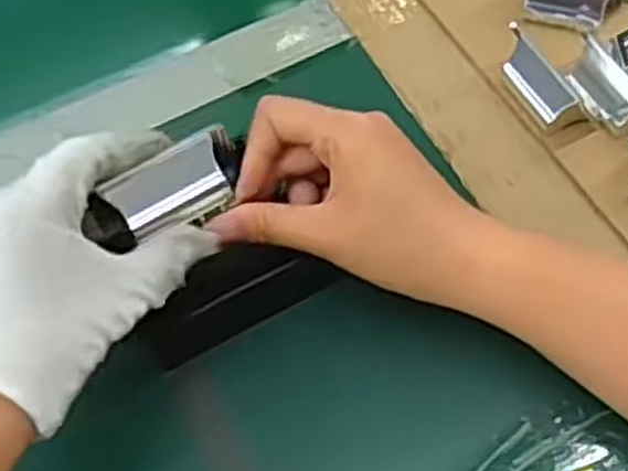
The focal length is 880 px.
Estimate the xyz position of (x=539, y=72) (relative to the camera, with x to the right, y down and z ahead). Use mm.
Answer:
(123, -89, 463)

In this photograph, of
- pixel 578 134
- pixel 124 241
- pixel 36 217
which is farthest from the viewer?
pixel 578 134

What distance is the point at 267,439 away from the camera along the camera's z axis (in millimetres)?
410

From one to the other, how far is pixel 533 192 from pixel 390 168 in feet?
0.354

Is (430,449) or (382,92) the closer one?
(430,449)

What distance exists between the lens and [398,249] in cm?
37.5

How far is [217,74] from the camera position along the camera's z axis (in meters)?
0.512

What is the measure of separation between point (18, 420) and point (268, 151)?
14.8 centimetres

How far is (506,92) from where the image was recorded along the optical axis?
18.76 inches

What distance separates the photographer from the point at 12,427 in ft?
1.060

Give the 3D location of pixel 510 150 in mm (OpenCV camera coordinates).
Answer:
(107, -46, 463)

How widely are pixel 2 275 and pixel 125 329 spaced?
1.94 inches

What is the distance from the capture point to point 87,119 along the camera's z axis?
1.644ft

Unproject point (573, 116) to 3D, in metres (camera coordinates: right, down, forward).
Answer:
(0.136, -0.062, 0.444)

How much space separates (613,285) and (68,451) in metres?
0.251

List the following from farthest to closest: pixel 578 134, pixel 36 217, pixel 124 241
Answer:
pixel 578 134 → pixel 124 241 → pixel 36 217

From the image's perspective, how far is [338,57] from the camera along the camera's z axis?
511 millimetres

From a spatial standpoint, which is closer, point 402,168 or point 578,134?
point 402,168

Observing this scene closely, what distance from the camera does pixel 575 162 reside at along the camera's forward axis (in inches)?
17.77

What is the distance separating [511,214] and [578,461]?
130 millimetres

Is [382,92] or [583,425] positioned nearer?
[583,425]

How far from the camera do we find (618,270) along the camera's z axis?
0.370 metres

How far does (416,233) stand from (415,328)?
6.5 centimetres
